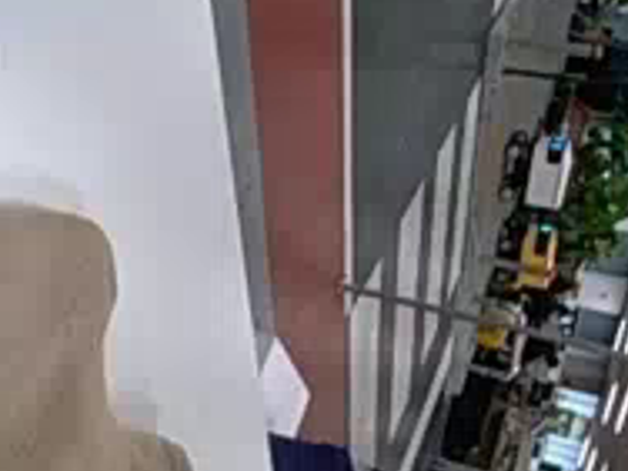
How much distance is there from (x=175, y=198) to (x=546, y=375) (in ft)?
31.314

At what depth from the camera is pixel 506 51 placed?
680.0cm

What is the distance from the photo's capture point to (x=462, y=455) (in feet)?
29.983

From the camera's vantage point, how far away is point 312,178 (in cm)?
306.3

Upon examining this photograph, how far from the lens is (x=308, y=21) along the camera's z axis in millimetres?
2706

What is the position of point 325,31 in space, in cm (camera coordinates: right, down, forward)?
(4.2, -80.0, 287.1)

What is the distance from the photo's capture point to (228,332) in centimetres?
62.8

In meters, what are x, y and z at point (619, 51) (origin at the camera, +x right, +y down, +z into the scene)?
(3.488, -2.103, 8.496)

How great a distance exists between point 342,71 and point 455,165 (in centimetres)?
322.2

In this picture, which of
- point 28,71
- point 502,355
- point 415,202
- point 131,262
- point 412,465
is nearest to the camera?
point 28,71

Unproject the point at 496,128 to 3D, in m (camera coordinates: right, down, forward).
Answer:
(1.854, -1.093, 7.551)

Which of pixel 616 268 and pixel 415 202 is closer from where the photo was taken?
pixel 415 202

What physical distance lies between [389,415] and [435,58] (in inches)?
105.76

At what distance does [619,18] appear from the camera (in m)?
8.830

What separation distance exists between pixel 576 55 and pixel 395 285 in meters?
4.898

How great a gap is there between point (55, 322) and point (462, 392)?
9.286 meters

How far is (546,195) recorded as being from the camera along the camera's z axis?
837.7 centimetres

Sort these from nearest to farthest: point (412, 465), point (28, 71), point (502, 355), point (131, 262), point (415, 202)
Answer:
1. point (28, 71)
2. point (131, 262)
3. point (415, 202)
4. point (412, 465)
5. point (502, 355)

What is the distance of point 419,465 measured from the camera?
25.263ft

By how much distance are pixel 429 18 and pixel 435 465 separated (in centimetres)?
603.3

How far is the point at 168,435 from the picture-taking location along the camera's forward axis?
1.859 ft

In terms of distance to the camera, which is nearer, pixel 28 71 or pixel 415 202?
pixel 28 71

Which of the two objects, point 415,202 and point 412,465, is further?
point 412,465
